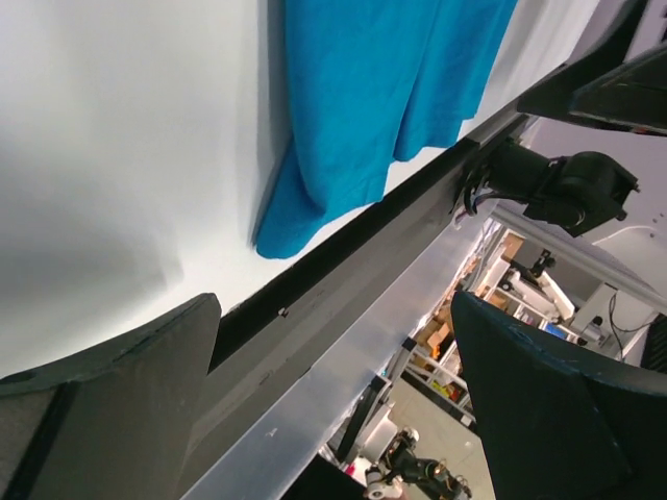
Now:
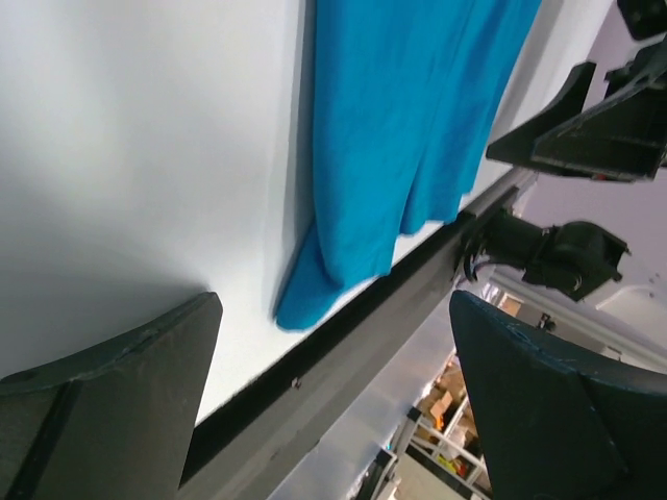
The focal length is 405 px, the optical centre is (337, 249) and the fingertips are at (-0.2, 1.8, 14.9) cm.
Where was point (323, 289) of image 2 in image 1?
[306, 214]
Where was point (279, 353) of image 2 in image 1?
[262, 283]
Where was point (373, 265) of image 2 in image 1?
[364, 191]
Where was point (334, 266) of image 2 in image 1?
[316, 188]
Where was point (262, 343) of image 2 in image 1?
[242, 271]
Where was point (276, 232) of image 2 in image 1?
[250, 156]
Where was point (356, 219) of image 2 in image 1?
[342, 138]
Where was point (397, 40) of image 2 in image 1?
out of view
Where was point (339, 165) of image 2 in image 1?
[315, 72]
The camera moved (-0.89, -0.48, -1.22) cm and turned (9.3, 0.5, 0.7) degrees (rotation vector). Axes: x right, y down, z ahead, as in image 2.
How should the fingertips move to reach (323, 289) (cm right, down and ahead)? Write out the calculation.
Match in image 1: (306, 214)
Lens distortion: small
With the camera's turn undone = (306, 214) rotated by (-9.3, -0.5, -0.7) degrees = (302, 280)
Disparity in x = 302 - 323 = -21 px
Pixels from centre = 302 - 337 = -35 px
Depth = (focal length * move right - pixels from centre * move ahead) / disparity = (405 * (-0.89) - (-35) * (-1.22)) / (-21) = (-360.45 - 42.7) / (-21) = -403.15 / (-21) = 19.2 cm
Right of the camera = (x - centre x) * depth / focal length = (323 - 337) * 19.2 / 405 = -0.7 cm
Down from the camera = (y - centre y) * depth / focal length = (289 - 249) * 19.2 / 405 = 1.9 cm
Offset = (right, down, depth) - fingertips = (-0.7, 1.9, 19.2) - (-0.2, 1.8, 14.9) = (-0.5, 0.1, 4.3) cm
Would closing now pinch that exact spot? no
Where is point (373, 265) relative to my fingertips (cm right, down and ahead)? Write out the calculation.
Match in image 1: (364, 191)
Lens distortion: small
With the camera's turn undone = (364, 191) rotated by (-9.3, -0.5, -0.7) degrees = (360, 257)
Disparity in x = 360 - 373 = -13 px
Pixels from centre = 360 - 337 = 23 px
Depth = (focal length * move right - pixels from centre * move ahead) / disparity = (405 * (-0.89) - 23 * (-1.22)) / (-13) = (-360.45 - (-28.06)) / (-13) = -332.39 / (-13) = 25.6 cm
Right of the camera = (x - centre x) * depth / focal length = (373 - 337) * 25.6 / 405 = 2.3 cm
Down from the camera = (y - centre y) * depth / focal length = (265 - 249) * 25.6 / 405 = 1.0 cm
Offset = (right, down, depth) - fingertips = (2.3, 1.0, 25.6) - (-0.2, 1.8, 14.9) = (2.5, -0.8, 10.7) cm
Would closing now pinch that exact spot? no
